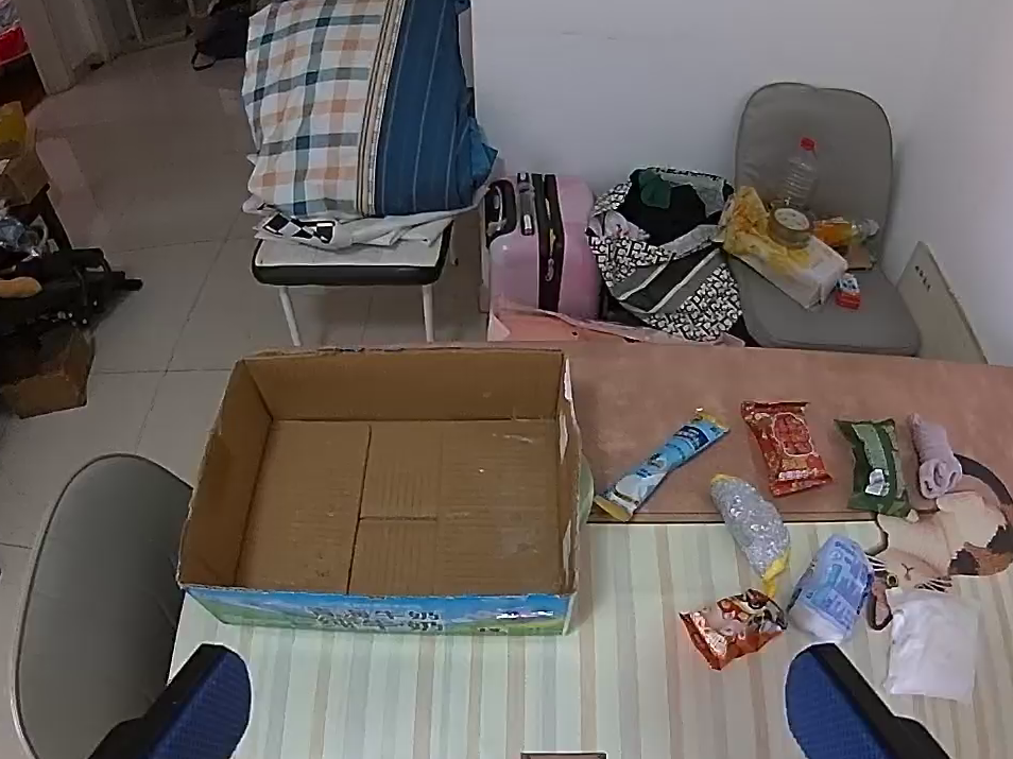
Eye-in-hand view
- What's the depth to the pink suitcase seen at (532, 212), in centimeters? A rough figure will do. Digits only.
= 128
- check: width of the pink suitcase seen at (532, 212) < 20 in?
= Yes.
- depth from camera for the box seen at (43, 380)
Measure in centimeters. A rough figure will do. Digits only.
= 155
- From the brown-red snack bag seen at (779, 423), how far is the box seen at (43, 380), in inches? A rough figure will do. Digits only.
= 75
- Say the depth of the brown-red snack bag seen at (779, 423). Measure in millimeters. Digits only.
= 704
